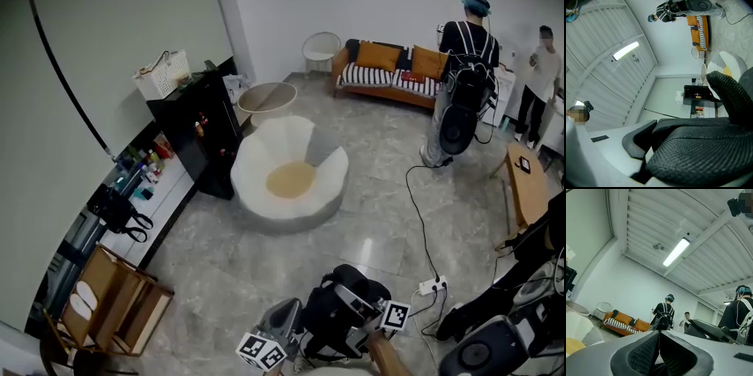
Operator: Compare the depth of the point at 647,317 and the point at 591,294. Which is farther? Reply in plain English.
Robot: Looks like the point at 647,317.
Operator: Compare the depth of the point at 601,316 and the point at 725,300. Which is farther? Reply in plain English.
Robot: Looks like the point at 725,300.
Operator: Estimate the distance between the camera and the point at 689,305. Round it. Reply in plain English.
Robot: Approximately 373 cm.
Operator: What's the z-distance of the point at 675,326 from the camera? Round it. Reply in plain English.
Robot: The depth is 325 cm.
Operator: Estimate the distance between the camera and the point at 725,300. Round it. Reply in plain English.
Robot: I'd say 342 cm.
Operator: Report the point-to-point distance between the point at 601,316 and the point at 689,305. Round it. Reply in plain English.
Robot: About 365 cm.
